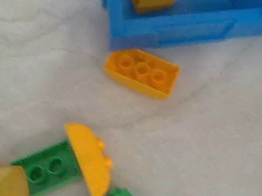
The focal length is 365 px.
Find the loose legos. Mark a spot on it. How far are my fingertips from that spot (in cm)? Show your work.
Where the fingertips would meet: at (146, 184), depth ≈ 9.3 cm
Loose legos: at (142, 72), depth ≈ 33.6 cm
Forward = object depth - fingertip depth = 33.6 - 9.3 = 24.3 cm
Right of the fingertips ≈ -0.2 cm
Down from the fingertips ≈ -1.2 cm
Distance = √(forward² + right² + down²) = √(24.3² + (-0.2)² + (-1.2)²) = 24.3 cm
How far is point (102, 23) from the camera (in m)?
0.369
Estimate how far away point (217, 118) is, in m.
0.339
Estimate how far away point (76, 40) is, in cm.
35.8
